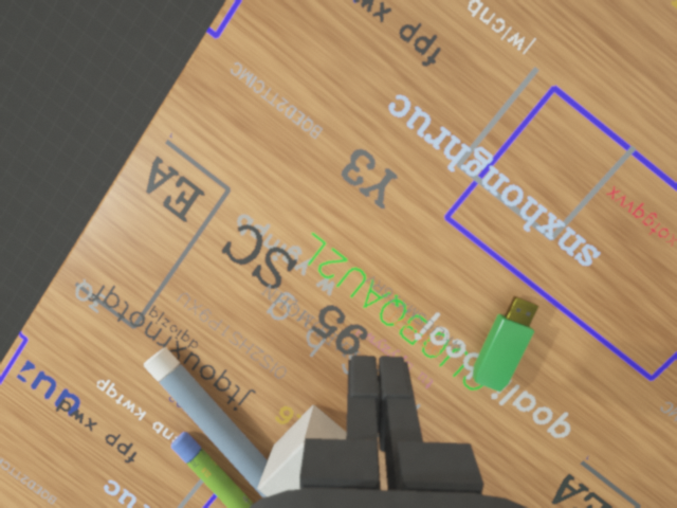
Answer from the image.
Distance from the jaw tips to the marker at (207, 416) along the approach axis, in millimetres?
43mm forward.

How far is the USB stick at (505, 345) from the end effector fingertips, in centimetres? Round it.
I estimate 9cm.

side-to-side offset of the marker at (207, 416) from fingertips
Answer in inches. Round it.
For the marker at (207, 416): 3in left.

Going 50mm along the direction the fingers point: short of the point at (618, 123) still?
Yes.

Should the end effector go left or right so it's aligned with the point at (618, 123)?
right

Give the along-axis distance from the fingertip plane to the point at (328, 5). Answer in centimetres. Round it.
10cm in the pointing direction.

